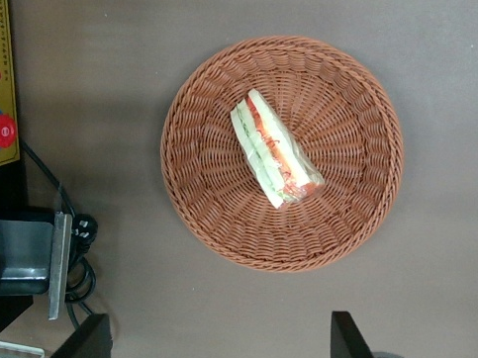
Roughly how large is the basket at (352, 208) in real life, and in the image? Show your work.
Actual span ≈ 29.3 cm
Edges: (160, 154), (403, 154)
Span in pixels = 403 - 160 = 243 px
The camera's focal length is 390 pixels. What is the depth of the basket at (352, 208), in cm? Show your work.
Distance from the camera = focal length · actual span / span in pixels = 390 · 29.3 / 243 = 47.0 cm
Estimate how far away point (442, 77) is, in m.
0.49
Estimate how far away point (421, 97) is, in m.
0.49
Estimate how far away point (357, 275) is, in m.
0.55
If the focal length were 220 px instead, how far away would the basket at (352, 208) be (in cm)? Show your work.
Distance from the camera = focal length · actual span / span in pixels = 220 · 29.3 / 243 = 26.5 cm
